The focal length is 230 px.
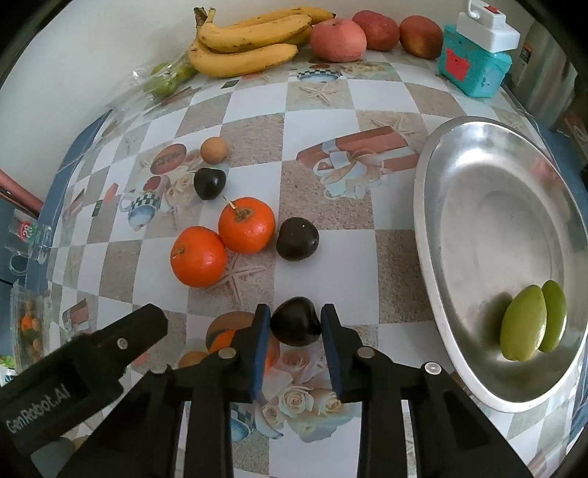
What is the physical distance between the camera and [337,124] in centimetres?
17.5

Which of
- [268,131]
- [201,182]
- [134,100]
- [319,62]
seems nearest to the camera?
[201,182]

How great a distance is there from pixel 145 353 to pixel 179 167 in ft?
0.591

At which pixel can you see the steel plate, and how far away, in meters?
(426, 221), 0.112 meters

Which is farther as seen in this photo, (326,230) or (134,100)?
(134,100)

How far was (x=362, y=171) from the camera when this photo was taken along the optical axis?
0.158 meters

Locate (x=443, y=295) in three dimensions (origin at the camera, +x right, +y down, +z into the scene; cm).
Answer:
(9.5, 2.7, 11.8)

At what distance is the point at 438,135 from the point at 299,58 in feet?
0.783

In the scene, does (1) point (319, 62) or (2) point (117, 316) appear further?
(1) point (319, 62)

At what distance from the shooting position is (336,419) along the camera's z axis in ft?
0.372

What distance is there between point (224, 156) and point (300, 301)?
0.141 m

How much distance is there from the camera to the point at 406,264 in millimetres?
135

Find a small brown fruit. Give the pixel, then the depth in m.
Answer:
(214, 150), 0.171 m

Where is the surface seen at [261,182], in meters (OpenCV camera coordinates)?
(-0.025, -0.055, 0.171)

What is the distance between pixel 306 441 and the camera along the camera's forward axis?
111mm

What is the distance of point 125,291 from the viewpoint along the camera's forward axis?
169mm

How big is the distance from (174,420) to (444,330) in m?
0.124

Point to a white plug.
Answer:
(488, 32)

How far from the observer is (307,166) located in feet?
0.552

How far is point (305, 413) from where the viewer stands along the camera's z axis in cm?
11.8

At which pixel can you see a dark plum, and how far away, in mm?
(294,324), 114 mm
